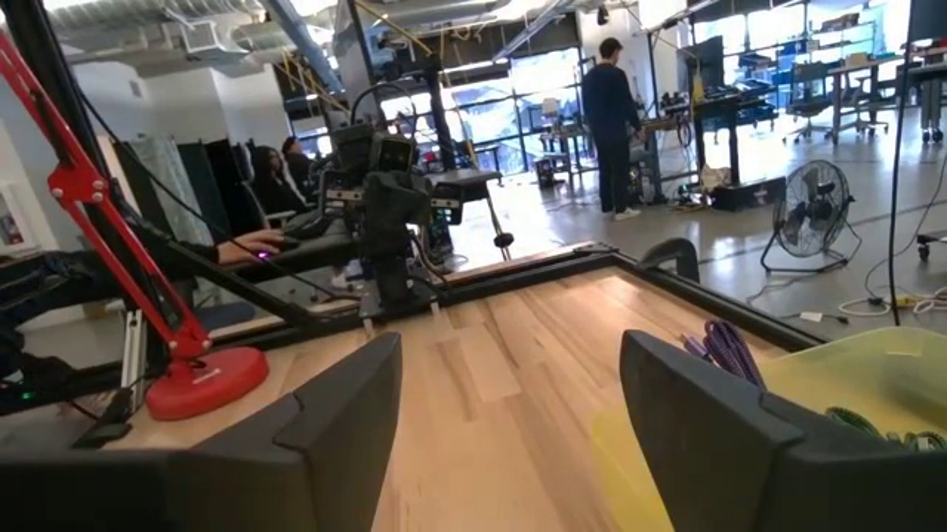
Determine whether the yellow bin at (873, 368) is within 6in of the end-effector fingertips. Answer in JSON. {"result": false}
